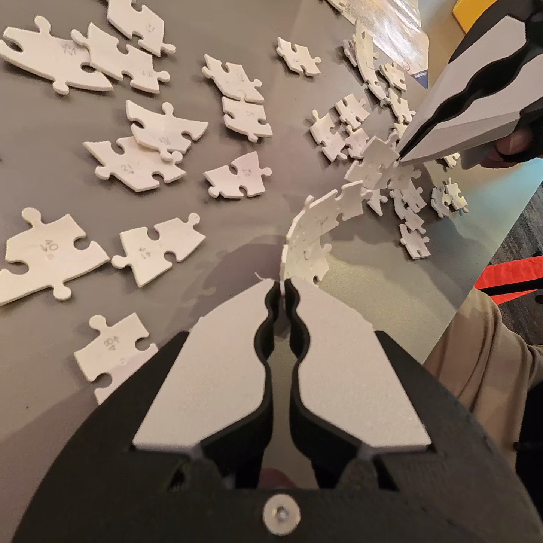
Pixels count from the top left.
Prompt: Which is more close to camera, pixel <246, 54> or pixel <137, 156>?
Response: pixel <137, 156>

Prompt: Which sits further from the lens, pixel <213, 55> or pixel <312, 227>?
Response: pixel <213, 55>

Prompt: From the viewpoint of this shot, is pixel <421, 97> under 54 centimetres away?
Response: yes

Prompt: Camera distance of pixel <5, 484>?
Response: 9.3 centimetres

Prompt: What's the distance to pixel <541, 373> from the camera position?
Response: 32.6 centimetres

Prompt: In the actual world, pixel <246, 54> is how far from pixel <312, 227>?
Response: 13.6 centimetres

